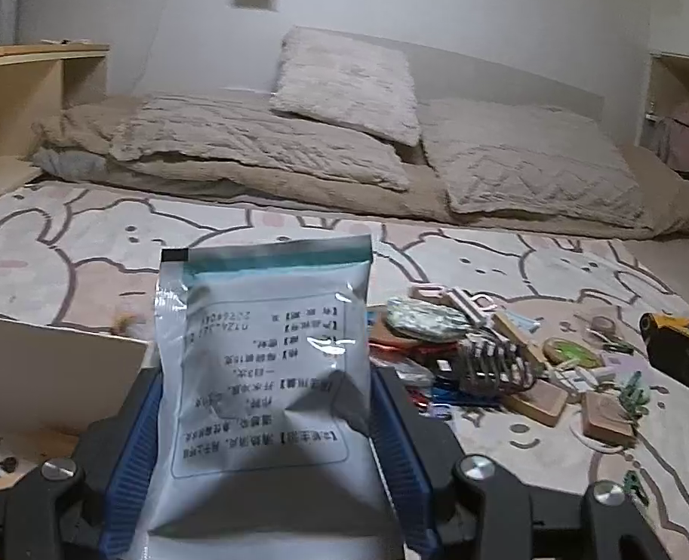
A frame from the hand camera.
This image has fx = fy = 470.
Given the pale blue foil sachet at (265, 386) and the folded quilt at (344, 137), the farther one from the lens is the folded quilt.
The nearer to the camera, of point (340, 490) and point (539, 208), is point (340, 490).
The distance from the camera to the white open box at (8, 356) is 26.4 cm.
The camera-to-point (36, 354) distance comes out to 26.7 cm.
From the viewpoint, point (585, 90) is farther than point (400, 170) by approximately 35.9 cm.
